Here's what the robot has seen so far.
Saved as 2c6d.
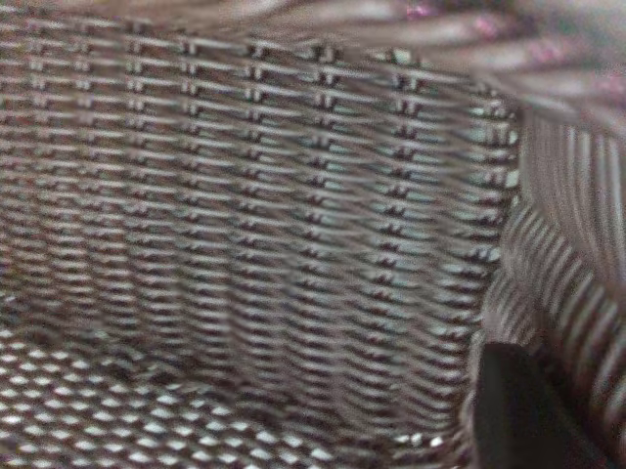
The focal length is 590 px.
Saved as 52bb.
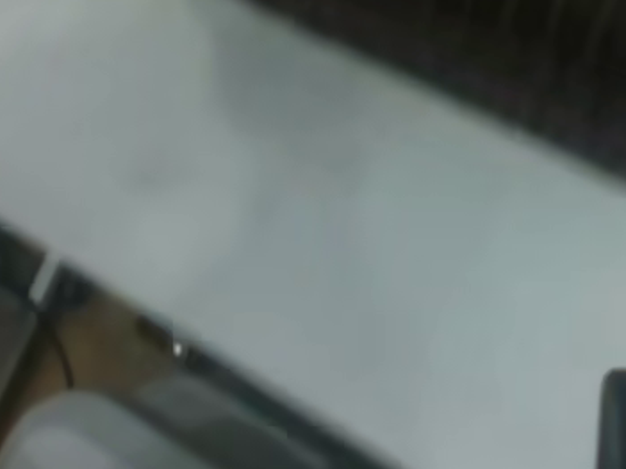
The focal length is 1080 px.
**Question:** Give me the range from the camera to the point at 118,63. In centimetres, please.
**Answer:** The camera is 56.0 cm from the point at 118,63.

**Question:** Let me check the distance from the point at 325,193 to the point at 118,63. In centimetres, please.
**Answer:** Estimated: 13.1 cm.

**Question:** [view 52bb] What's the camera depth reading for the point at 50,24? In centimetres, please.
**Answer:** Looks like 57.3 cm.

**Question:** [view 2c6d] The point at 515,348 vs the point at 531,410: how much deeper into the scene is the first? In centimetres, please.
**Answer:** That's about 2.3 cm.

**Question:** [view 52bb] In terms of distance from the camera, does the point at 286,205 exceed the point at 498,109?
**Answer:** yes

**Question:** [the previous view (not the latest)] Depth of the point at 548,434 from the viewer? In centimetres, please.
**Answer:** That's 9.1 cm.

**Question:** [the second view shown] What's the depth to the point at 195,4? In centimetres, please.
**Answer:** Its depth is about 54.8 cm.

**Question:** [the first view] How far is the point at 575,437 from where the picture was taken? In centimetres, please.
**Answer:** Roughly 9.0 cm.

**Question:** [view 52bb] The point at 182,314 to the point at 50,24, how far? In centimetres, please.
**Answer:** I get 16.9 cm.

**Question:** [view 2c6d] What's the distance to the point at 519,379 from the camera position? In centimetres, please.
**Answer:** Looks like 10.7 cm.

